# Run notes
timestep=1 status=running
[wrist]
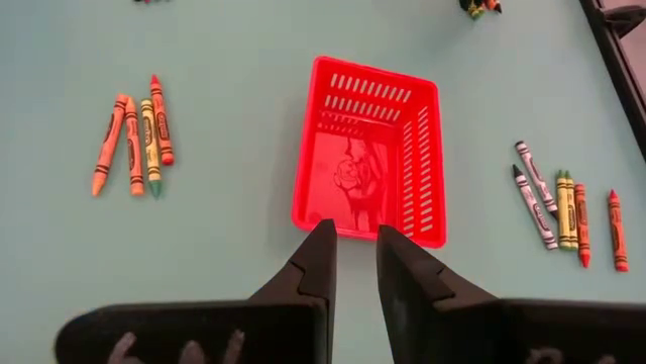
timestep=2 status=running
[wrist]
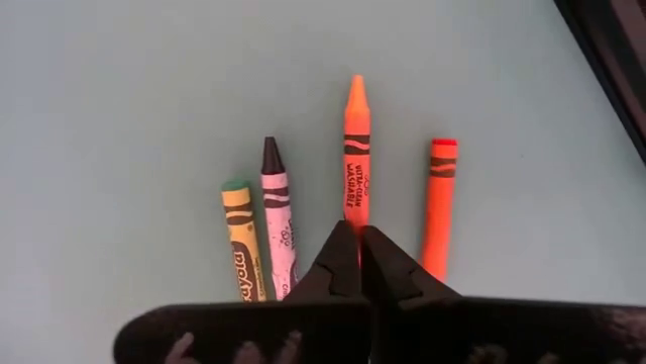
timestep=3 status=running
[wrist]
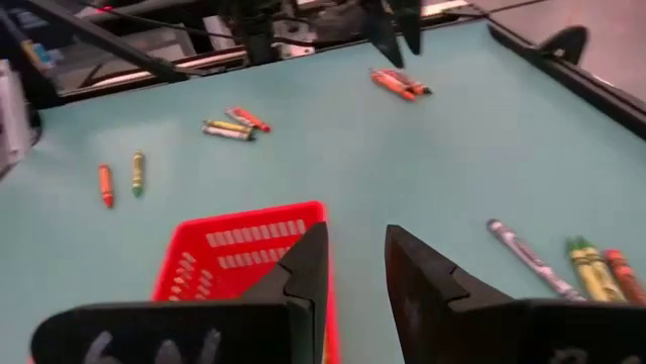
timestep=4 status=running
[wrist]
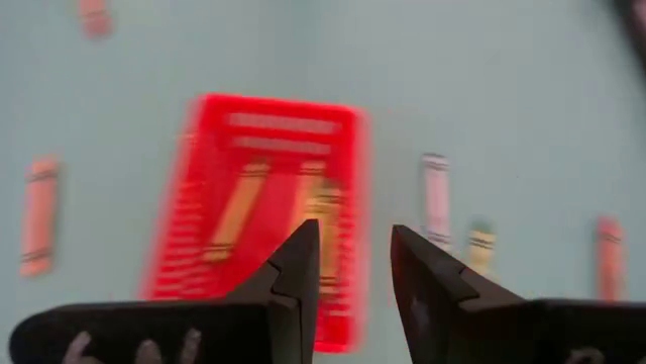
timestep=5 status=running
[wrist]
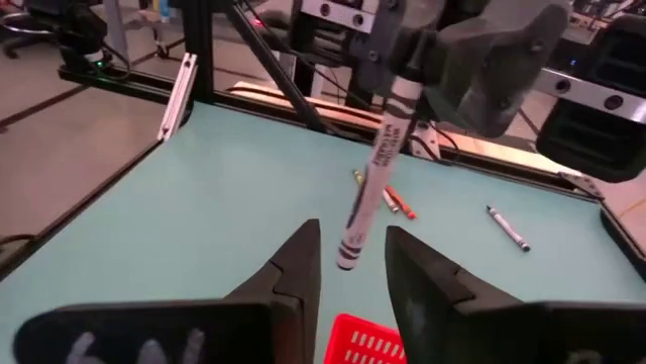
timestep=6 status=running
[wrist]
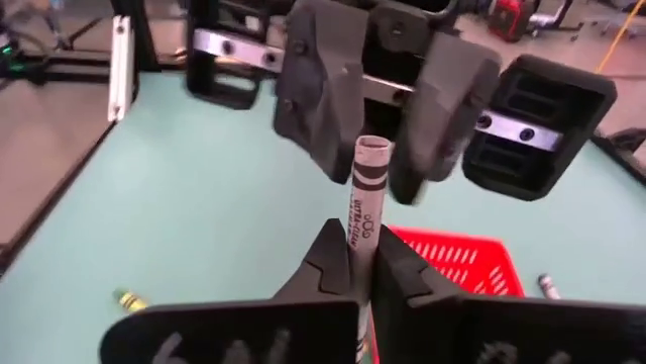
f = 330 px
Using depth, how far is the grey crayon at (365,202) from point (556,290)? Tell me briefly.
Somewhere around 330 millimeters.

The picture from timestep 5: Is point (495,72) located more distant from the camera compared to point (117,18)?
No

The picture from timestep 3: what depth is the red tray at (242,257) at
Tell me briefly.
Depth: 261 millimeters.

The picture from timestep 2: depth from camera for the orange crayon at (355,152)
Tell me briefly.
Somewhere near 95 millimeters.

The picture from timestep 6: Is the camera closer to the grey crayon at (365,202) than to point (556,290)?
Yes

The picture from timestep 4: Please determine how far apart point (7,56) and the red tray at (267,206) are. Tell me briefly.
Best guess: 276 millimeters.

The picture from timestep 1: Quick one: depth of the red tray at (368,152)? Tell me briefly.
Roughly 317 millimeters.

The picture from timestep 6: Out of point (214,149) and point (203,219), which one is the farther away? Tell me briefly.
point (214,149)

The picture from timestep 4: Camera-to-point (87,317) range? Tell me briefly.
It's roughly 35 millimeters from the lens.

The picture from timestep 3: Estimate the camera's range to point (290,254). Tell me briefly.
Estimated at 79 millimeters.

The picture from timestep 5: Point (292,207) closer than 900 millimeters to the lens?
Yes

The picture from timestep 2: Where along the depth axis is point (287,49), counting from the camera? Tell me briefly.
97 millimeters.

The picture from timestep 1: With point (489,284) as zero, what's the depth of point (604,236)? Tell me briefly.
Around 48 millimeters deeper.

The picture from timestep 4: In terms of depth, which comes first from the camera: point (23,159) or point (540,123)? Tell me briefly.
The nearer one is point (23,159).

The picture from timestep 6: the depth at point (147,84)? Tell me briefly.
That's 537 millimeters.

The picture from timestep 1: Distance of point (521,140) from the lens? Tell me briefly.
Somewhere near 367 millimeters.

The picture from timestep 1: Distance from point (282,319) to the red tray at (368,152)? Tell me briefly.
Roughly 289 millimeters.

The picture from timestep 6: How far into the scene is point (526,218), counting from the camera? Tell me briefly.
About 386 millimeters from the camera.

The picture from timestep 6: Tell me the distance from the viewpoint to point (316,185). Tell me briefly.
397 millimeters, roughly.

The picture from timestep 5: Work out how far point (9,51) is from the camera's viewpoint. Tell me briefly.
Its depth is about 2507 millimeters.

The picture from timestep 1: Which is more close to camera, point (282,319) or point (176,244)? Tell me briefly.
Point (282,319), I think.

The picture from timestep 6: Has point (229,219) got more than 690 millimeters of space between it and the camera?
No

